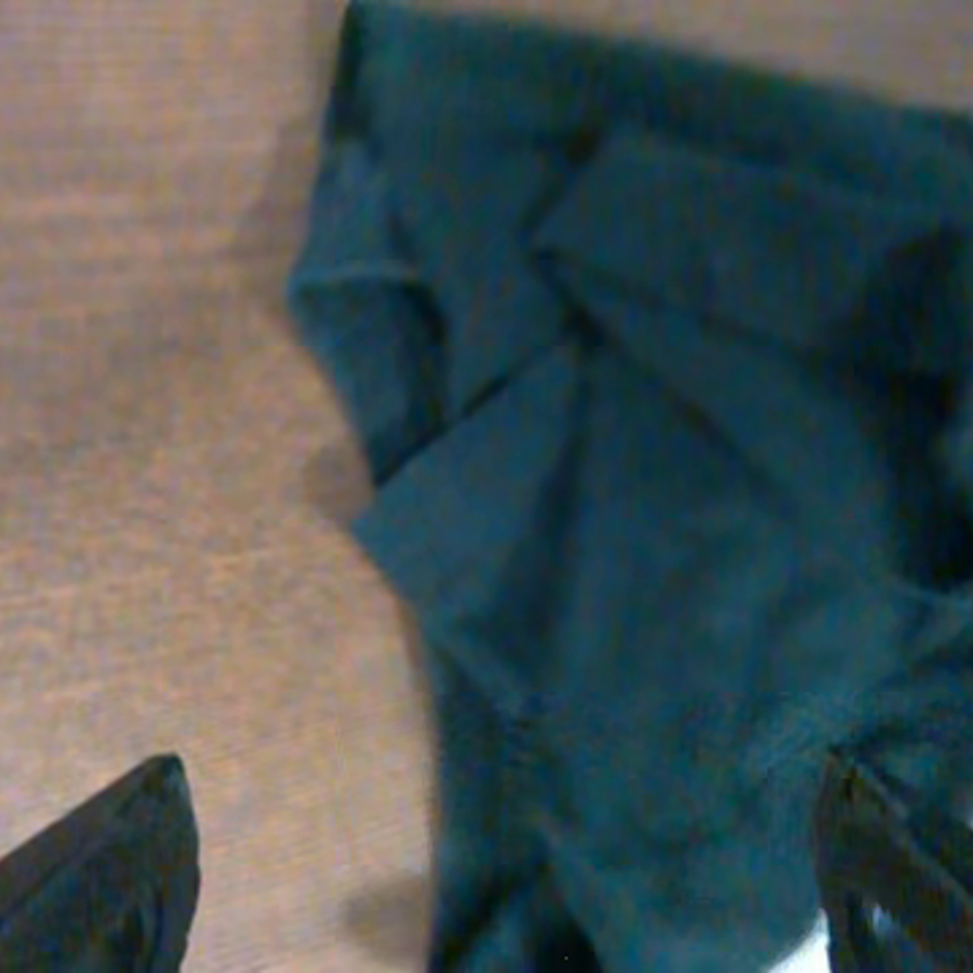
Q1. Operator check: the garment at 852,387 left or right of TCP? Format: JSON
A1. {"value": "right"}

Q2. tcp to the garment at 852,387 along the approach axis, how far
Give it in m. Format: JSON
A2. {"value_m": 0.10}

